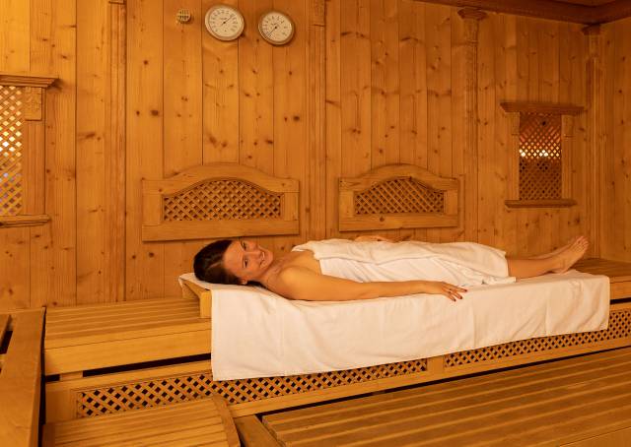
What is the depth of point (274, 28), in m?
3.340
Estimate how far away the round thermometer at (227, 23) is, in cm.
320.3
